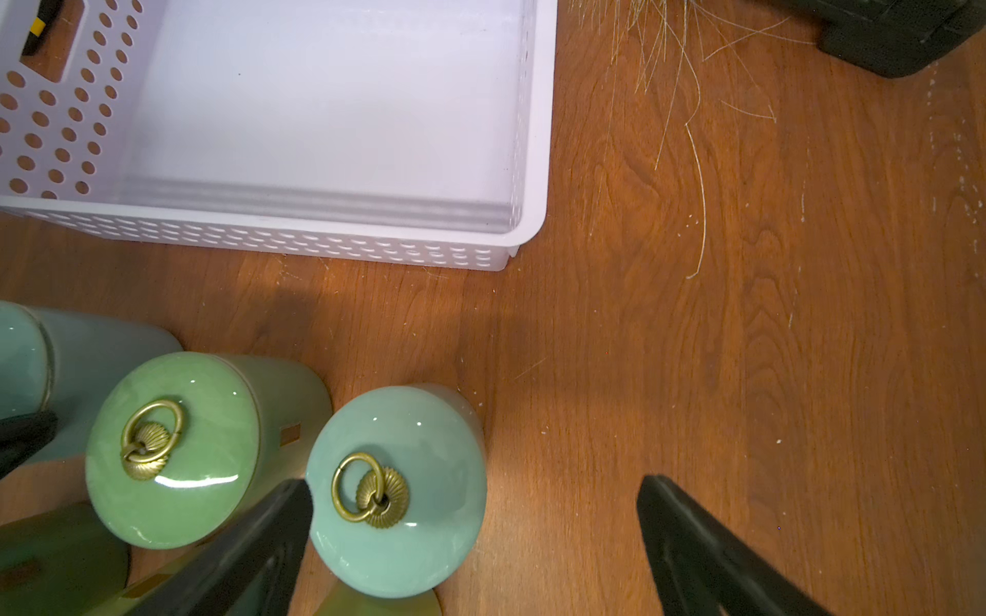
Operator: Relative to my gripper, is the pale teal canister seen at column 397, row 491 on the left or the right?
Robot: Left
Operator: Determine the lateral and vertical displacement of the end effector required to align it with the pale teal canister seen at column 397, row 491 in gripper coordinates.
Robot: 3.3 centimeters left / 3.5 centimeters down
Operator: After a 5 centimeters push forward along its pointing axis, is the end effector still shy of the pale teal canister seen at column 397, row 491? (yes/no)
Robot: No
